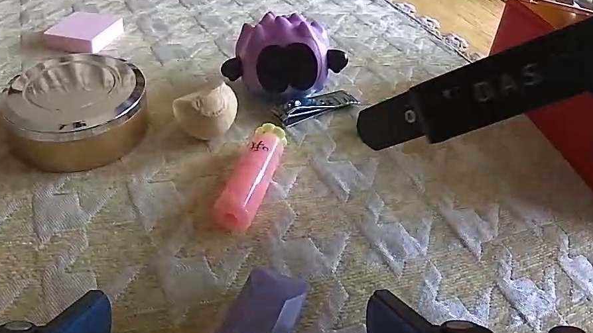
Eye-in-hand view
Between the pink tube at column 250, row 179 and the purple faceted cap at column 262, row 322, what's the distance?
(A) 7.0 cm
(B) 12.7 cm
A

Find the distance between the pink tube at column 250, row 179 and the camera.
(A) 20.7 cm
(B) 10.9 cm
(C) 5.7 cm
A

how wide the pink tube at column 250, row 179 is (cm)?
1.7 cm

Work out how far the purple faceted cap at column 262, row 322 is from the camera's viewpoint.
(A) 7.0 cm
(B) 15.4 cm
B

